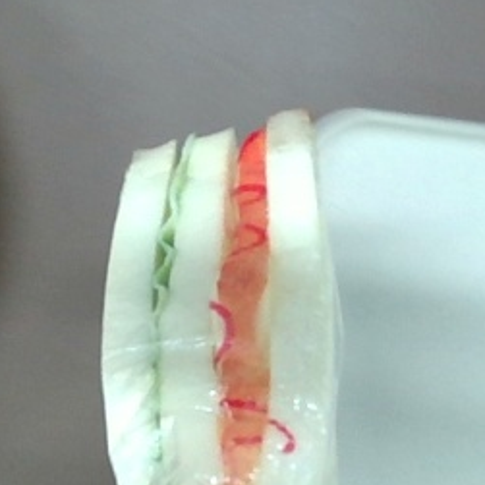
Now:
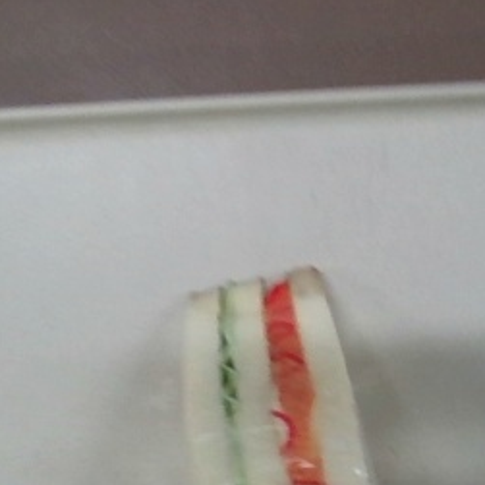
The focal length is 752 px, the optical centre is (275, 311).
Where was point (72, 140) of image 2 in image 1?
out of view
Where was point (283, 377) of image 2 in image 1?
moved
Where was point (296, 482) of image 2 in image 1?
moved
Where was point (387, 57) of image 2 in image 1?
out of view
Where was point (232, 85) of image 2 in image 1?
out of view
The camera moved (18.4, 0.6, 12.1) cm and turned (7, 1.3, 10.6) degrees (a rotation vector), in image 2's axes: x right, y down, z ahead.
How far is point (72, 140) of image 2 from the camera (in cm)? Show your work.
In image 1: out of view, so can't triangulate
Depth: about 25.7 cm
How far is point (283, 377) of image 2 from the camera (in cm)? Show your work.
In image 1: it moved, so can't triangulate
Depth: about 23.5 cm
